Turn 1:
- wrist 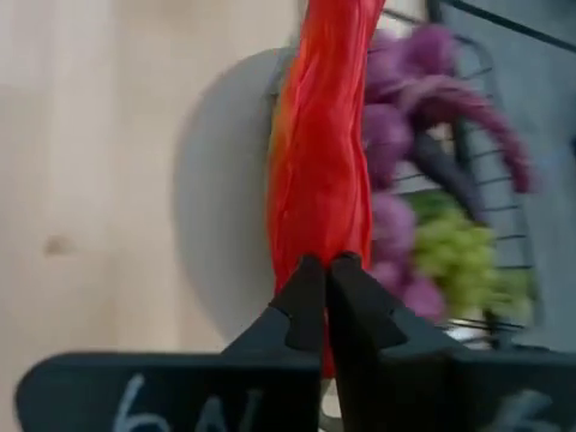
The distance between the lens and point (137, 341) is twenty-nine centimetres.
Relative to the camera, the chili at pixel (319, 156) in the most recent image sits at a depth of eleven centimetres.
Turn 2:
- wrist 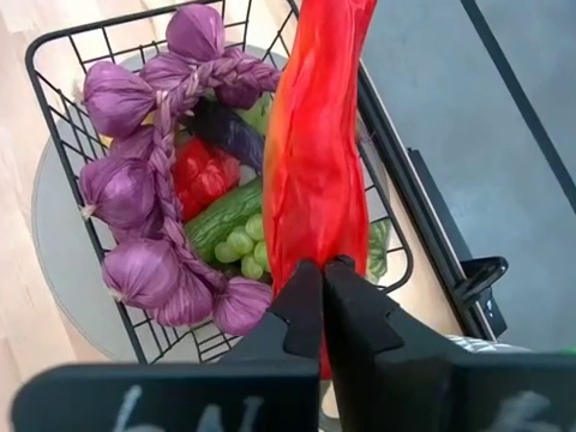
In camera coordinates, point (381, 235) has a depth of thirty-three centimetres.
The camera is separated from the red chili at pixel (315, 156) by eleven centimetres.
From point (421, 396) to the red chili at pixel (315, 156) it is seven centimetres.
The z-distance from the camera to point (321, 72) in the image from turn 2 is eleven centimetres.
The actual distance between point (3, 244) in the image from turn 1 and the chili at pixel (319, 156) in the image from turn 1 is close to twenty-six centimetres.
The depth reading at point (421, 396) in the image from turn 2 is five centimetres.
